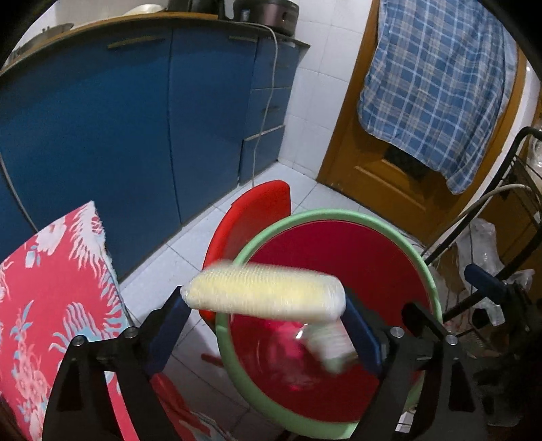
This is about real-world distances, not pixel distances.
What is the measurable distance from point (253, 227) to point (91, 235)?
0.227m

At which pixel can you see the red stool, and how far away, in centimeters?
(251,217), 30.9 centimeters

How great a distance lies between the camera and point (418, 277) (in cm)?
19.3

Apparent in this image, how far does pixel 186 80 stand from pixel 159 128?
154 millimetres

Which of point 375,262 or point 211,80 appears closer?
point 375,262

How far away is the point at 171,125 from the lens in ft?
1.590

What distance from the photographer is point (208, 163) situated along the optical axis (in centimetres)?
73.1

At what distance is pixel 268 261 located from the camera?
0.246 metres

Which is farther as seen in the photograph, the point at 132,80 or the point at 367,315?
the point at 132,80

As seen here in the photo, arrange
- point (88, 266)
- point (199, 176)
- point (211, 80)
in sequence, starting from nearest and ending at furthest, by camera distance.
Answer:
point (88, 266), point (211, 80), point (199, 176)

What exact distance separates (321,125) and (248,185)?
0.511 meters

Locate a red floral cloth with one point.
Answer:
(51, 288)

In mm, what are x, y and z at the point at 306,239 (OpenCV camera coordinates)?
(50, 9, 259)

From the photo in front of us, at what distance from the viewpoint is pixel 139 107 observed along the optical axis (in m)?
0.367

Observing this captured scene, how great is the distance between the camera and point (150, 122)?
0.423m

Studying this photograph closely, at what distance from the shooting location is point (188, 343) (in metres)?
0.542

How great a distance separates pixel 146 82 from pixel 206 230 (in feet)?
1.987

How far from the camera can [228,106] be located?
2.066ft

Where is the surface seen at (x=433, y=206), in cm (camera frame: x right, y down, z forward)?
(90.0, -13.9, 84.8)

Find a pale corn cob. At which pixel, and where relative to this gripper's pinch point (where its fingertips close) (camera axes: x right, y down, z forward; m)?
(266, 293), offset (0.000, -0.004, -0.029)

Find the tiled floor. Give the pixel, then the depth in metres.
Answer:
(190, 258), 0.737 metres
